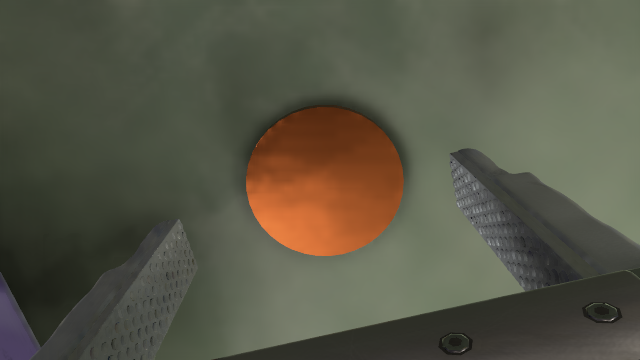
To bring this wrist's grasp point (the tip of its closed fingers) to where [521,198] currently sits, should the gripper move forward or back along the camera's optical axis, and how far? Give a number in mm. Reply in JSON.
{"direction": "back", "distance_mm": 61}

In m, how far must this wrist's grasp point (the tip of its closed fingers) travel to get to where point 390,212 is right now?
0.062

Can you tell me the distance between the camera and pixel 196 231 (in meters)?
0.247

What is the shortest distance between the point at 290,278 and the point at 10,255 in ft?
0.511

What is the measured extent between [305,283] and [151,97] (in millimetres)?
129

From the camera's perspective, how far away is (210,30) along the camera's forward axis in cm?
21.4

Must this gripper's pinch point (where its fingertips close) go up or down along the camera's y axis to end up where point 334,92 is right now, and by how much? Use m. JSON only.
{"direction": "up", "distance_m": 0.056}

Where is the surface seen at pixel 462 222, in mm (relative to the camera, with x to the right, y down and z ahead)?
(77, 23, 245)

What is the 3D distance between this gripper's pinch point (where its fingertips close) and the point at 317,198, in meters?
0.047

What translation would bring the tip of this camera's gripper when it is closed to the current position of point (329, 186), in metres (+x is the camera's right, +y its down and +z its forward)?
(0.005, -0.010, 0.045)

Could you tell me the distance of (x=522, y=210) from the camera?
120mm

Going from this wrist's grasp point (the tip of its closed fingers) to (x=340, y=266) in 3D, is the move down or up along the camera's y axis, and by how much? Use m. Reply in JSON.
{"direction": "down", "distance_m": 0.035}

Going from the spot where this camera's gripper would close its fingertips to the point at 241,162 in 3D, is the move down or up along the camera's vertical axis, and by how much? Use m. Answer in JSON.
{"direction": "up", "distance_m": 0.022}

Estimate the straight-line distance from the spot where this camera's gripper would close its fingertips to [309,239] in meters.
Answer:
0.058

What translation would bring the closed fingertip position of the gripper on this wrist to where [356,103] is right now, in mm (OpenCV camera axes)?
(19, -51, 39)

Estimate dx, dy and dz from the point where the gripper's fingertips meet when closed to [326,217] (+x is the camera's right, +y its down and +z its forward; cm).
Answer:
(0.4, 0.6, 5.0)

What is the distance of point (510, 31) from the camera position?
0.701 feet

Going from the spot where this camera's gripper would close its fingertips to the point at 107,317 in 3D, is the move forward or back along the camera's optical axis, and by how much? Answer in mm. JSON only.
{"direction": "back", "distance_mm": 64}

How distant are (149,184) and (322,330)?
0.423ft

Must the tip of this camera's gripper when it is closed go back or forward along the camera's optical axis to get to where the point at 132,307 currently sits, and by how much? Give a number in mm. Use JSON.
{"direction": "back", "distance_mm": 52}
